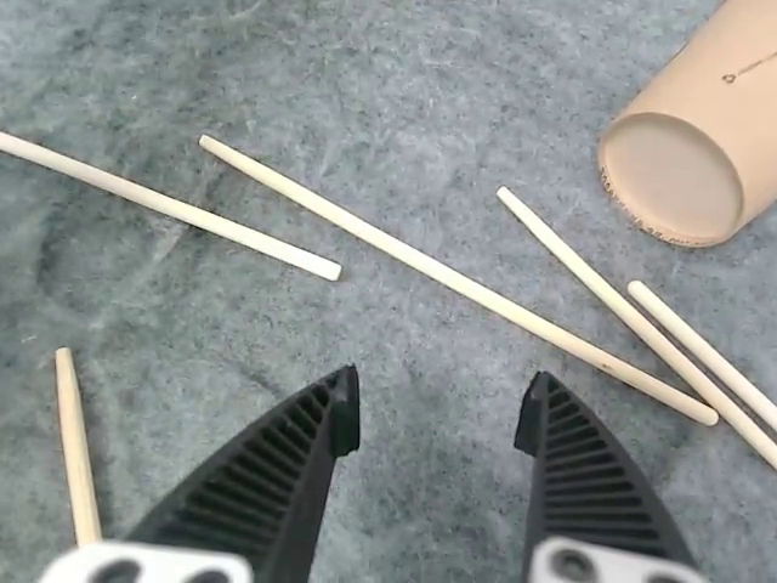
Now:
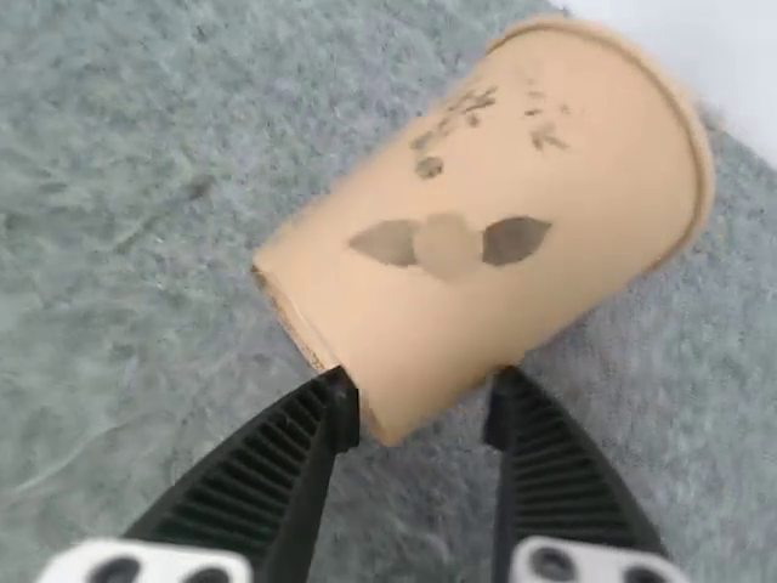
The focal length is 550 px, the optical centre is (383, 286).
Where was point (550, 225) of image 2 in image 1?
out of view
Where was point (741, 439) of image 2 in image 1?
out of view
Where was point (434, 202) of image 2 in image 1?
out of view
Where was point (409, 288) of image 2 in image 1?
out of view
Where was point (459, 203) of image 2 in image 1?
out of view
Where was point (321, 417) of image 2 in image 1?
on the gripper
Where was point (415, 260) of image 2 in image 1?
out of view
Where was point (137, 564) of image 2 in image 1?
on the gripper
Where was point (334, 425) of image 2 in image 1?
on the gripper
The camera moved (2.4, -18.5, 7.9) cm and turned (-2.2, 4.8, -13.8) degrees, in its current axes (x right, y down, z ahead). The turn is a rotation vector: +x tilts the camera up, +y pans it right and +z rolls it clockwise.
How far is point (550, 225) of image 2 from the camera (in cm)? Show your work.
Match in image 1: out of view, so can't triangulate
Depth by eye ~ 11.7 cm
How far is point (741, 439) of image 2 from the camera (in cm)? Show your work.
Match in image 1: out of view, so can't triangulate
Depth by eye ~ 18.7 cm
